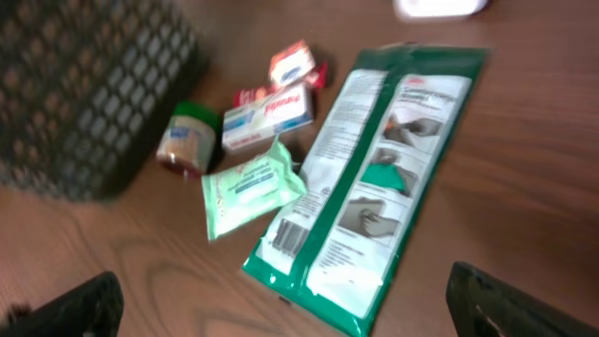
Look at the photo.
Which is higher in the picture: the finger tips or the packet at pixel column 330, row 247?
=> the packet at pixel column 330, row 247
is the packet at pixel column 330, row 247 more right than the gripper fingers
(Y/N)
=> Y
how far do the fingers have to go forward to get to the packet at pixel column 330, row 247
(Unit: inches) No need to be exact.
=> 7
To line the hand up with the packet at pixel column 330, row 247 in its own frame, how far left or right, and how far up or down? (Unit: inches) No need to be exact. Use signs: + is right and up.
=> (2, -4)
